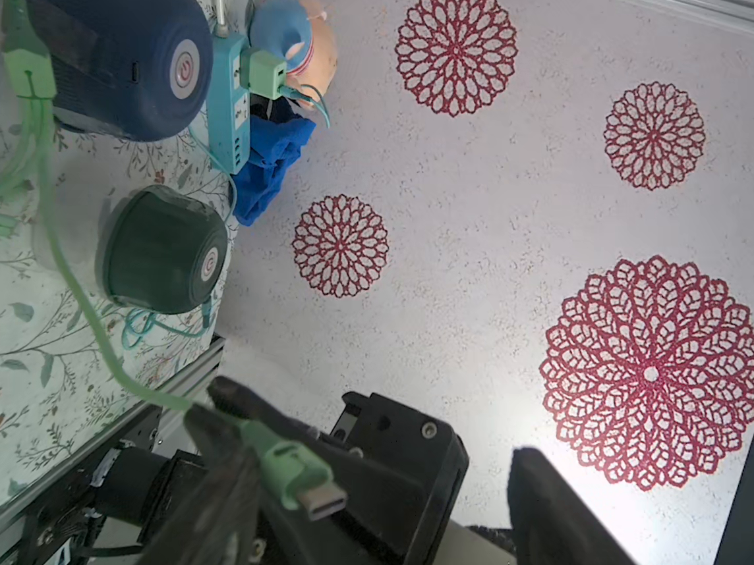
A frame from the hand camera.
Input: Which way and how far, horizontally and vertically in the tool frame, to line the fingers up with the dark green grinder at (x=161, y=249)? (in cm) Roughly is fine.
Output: 16 centimetres to the left; 7 centimetres down
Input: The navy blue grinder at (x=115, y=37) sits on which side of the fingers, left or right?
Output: left
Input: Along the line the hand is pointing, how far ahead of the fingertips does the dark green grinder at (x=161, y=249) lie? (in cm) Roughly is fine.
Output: 20 centimetres
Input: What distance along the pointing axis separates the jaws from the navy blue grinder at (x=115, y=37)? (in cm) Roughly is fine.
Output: 15 centimetres
